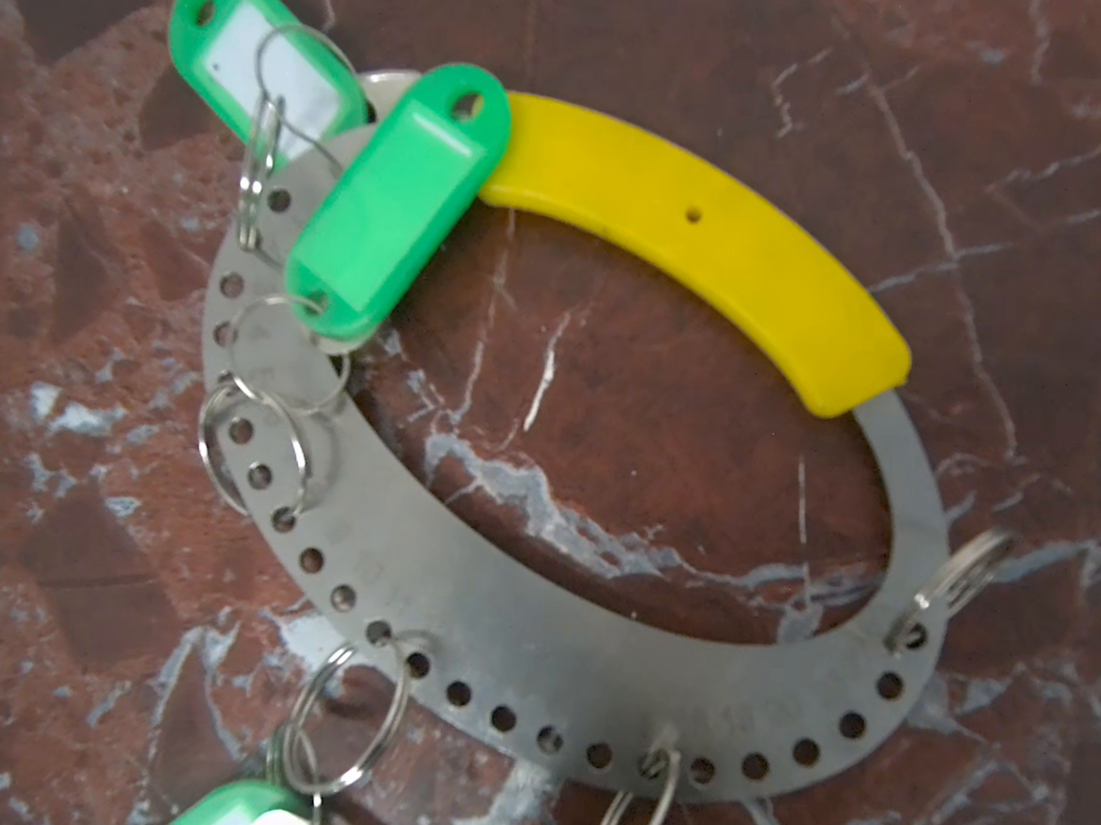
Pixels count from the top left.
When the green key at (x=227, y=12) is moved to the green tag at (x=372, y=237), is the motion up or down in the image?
down
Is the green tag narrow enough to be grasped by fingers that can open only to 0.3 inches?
No
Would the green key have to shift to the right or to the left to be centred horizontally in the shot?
right
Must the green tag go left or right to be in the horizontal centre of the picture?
right
